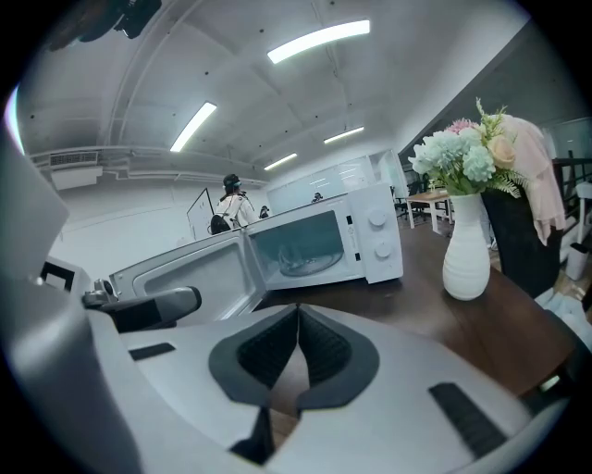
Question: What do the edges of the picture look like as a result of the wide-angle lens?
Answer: The corners are black and the view is curved like a fisheye.

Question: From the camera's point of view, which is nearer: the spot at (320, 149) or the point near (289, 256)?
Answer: the point near (289, 256)

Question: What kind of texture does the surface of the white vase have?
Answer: Ridged

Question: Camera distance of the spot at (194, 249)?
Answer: 27.5 cm

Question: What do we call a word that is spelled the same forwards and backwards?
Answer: It is called a palindrome.

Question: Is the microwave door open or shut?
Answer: Open

